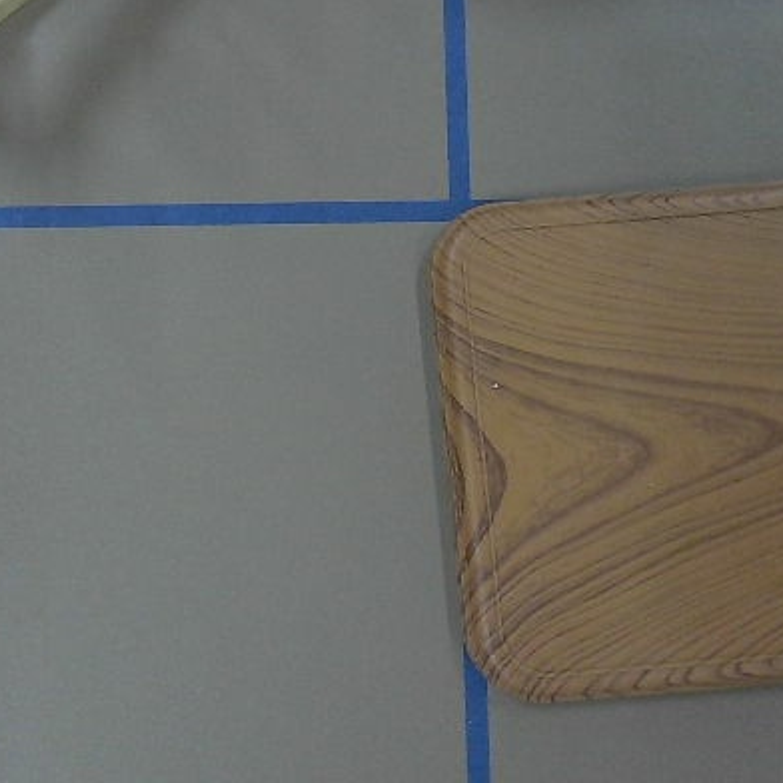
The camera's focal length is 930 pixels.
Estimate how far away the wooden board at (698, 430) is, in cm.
40.0
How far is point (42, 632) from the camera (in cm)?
41.0
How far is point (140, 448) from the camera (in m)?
0.419
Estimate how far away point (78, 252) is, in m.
0.430
